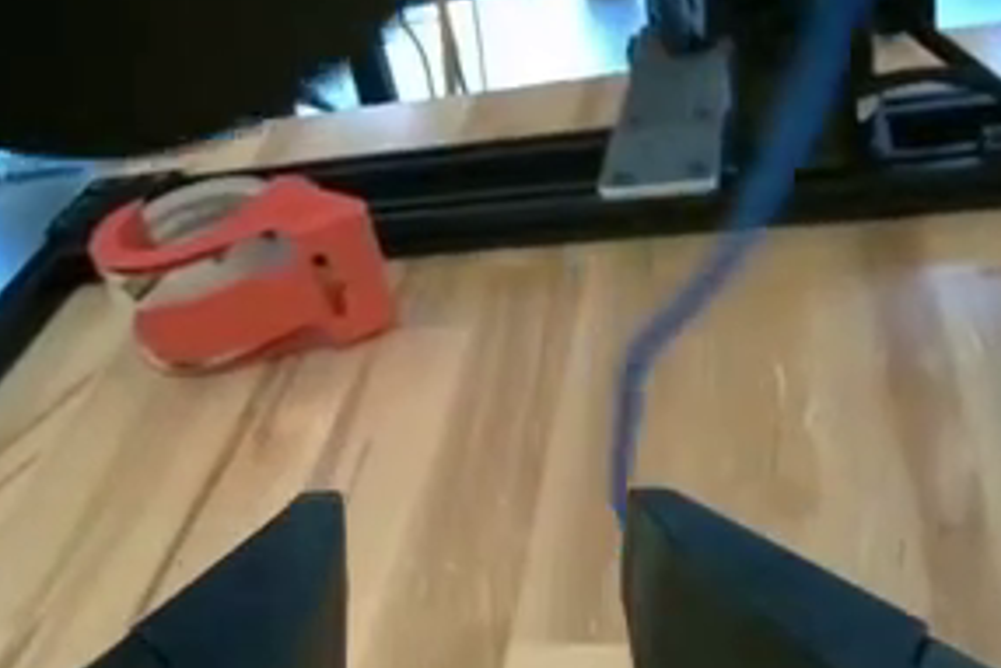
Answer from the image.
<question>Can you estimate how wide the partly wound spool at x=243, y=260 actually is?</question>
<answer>11.5 centimetres</answer>
